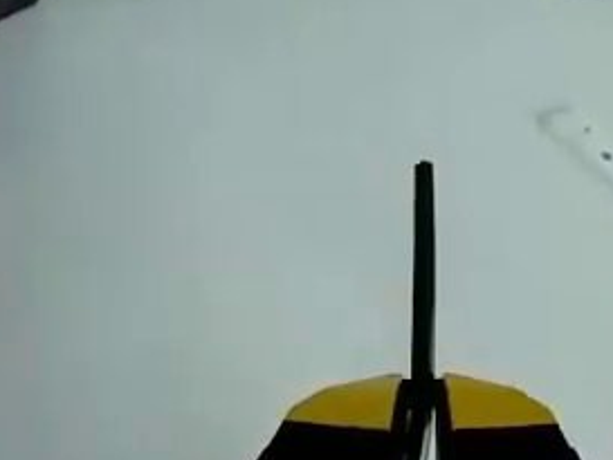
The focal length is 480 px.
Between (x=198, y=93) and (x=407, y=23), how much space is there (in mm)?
235

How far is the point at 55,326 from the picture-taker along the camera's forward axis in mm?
215

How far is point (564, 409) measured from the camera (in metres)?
0.204

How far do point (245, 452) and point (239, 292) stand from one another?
81mm

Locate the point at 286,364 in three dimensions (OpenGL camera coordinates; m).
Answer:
(-0.011, -0.063, -0.218)

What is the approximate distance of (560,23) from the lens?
0.504 m

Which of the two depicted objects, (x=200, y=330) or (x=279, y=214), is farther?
(x=279, y=214)

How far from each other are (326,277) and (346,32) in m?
0.266

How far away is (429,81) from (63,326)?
1.074ft

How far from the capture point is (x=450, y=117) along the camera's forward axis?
1.135ft

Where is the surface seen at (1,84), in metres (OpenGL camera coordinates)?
(-0.261, 0.103, -0.324)

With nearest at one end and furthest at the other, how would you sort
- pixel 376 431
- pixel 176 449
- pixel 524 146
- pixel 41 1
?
pixel 376 431 < pixel 176 449 < pixel 524 146 < pixel 41 1

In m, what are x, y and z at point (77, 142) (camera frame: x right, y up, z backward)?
(-0.158, 0.052, -0.294)

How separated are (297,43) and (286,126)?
0.379 ft

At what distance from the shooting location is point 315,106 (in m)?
0.339

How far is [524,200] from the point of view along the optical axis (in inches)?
11.68

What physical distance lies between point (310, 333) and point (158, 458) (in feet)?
0.317

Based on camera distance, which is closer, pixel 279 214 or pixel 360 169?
pixel 279 214

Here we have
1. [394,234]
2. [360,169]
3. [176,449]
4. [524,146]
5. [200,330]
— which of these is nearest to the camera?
[176,449]

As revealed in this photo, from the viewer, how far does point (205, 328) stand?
0.226 metres

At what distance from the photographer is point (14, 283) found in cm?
22.5

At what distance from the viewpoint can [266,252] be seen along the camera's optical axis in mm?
257

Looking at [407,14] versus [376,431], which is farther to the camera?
[407,14]
